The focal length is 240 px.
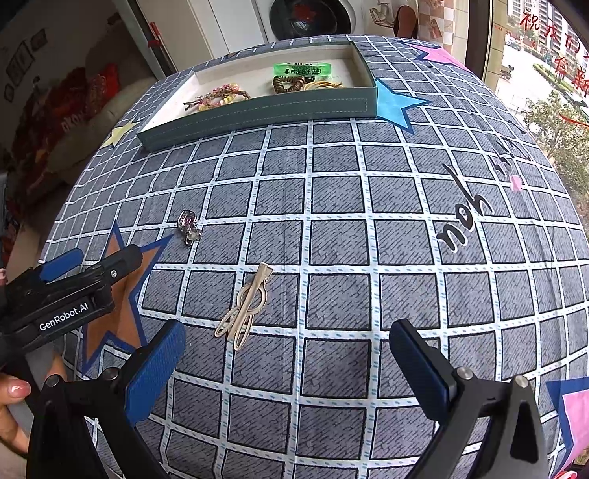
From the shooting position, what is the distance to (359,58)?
0.843ft

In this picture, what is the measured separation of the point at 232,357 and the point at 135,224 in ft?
0.549

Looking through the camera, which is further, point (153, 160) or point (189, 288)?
point (153, 160)

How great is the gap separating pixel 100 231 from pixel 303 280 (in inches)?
9.65

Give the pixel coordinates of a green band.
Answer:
[303, 69]

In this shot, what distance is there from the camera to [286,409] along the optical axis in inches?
4.33

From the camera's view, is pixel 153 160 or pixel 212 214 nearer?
pixel 212 214

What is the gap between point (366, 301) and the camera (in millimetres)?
132

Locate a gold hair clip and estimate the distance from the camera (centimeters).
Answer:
(244, 311), 14.0 centimeters

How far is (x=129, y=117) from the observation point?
405 millimetres

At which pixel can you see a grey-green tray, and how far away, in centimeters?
(262, 112), 22.2 centimeters

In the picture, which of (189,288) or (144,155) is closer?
(189,288)

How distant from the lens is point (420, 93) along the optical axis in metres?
0.235

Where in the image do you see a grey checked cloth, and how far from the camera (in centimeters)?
(372,228), 15.4 centimeters

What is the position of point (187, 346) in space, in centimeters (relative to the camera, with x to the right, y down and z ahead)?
(-7.0, 6.9, 13.7)

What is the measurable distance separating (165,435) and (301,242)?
167 millimetres

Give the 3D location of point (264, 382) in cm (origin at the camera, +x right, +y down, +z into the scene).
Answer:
(-1.7, 8.1, 12.0)

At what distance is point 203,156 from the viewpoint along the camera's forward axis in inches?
9.13

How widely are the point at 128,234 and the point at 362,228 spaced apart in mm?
214

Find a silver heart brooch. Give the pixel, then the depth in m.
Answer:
[189, 224], 0.180 m

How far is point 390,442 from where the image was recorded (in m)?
0.089

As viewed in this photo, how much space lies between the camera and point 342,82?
0.260 m
